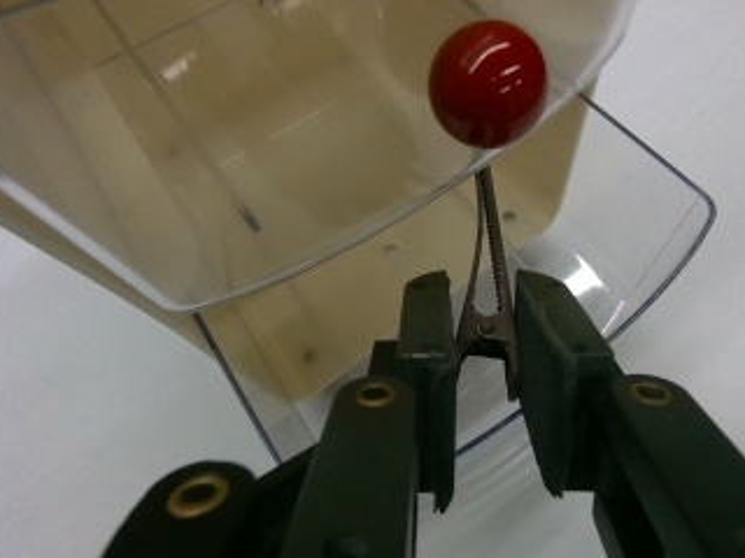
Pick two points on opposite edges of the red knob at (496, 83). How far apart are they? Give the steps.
Real span ≈ 1.7 cm
Edge pixels: (429, 83), (548, 83)
Apparent span = 548 − 429 = 119 px
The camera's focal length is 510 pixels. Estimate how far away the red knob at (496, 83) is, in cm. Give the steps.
Distance = focal length × real span ÷ apparent span = 510 × 1.7 ÷ 119 = 7.3 cm
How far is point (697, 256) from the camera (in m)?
0.217
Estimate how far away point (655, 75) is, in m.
0.266
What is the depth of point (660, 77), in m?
0.265
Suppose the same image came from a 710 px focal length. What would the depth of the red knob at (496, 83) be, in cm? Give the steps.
Distance = focal length × real span ÷ apparent span = 710 × 1.7 ÷ 119 = 10.1 cm
